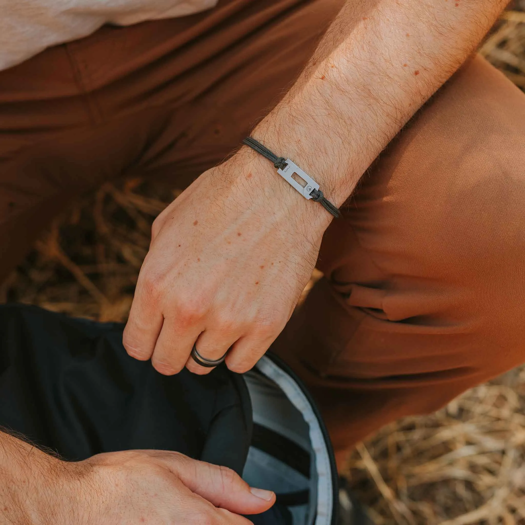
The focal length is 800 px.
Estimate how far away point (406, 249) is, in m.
0.456
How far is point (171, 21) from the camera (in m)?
0.522
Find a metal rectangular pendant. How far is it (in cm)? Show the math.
Pixel: (298, 179)
Edge pixels: (284, 167), (312, 191)
Size in the image = √((312 − 284)² + (191 − 167)²) = 37 px
True size ≈ 2.1 cm
Depth = focal length × true size / size in the image = 800 × 2.1 / 37 = 45.4 cm
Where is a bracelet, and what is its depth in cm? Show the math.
Pixel: (294, 176)
Edge pixels: (246, 136), (339, 214)
Size in the image = √((339 − 246)² + (214 − 136)²) = 121 px
True size ≈ 6.9 cm
Depth = focal length × true size / size in the image = 800 × 6.9 / 121 = 45.6 cm
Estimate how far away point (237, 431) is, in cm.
45.6
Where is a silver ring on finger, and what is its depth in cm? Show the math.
Pixel: (205, 361)
Edge pixels: (191, 355), (222, 362)
Size in the image = √((222 − 191)² + (362 − 355)²) = 32 px
True size ≈ 1.8 cm
Depth = focal length × true size / size in the image = 800 × 1.8 / 32 = 45.0 cm
